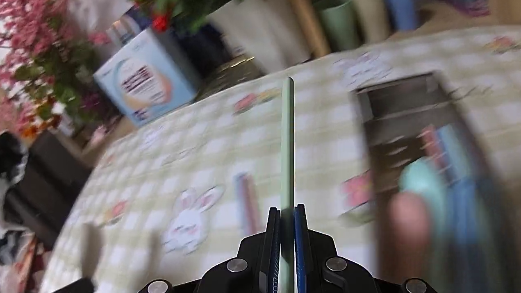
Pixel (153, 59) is thirteen centimetres above the table.
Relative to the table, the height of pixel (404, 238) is two centimetres.
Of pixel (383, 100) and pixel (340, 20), pixel (383, 100) is lower.
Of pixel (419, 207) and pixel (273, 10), pixel (419, 207) is lower.
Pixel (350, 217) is zero centimetres above the table.
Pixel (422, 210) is two centimetres above the table.
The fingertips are eight centimetres off the table.
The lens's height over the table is nineteen centimetres.
